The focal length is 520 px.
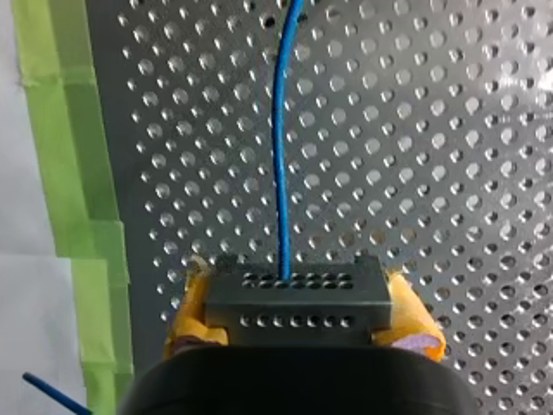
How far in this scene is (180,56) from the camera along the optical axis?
1.085ft

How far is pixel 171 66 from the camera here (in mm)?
334

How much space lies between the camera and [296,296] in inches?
4.50

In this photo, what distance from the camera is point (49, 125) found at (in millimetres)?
352

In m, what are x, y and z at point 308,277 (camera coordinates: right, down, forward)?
(0.008, 0.016, 0.122)

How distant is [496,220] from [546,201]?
3.1cm

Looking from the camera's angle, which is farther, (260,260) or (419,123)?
(260,260)

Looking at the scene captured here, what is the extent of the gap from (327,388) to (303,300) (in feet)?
0.120

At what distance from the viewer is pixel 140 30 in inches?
13.04

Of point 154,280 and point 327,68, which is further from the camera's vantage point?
point 154,280

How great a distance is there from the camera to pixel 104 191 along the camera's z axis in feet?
1.168

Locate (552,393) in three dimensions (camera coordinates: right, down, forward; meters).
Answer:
(0.184, 0.124, 0.340)

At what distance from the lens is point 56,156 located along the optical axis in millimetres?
356

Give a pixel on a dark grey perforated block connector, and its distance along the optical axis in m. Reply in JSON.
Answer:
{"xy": [298, 289], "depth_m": 0.117}

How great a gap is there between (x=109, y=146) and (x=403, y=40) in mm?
198

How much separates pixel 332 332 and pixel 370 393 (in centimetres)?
3.8

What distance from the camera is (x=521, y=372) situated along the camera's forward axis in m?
0.340

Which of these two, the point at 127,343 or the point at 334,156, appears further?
the point at 127,343
